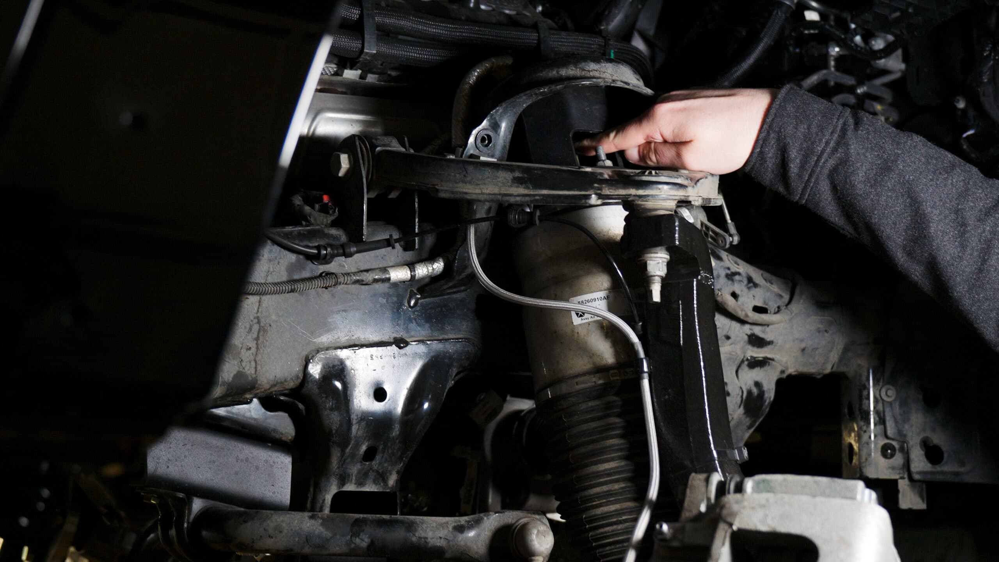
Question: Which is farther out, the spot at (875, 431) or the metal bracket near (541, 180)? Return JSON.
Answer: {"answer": "spot at (875, 431)"}

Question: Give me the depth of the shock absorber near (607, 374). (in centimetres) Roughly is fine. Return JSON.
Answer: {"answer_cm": 111}

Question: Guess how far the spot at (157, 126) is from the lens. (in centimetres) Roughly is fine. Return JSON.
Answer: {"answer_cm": 74}

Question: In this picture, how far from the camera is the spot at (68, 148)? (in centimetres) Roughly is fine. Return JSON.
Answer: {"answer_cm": 73}

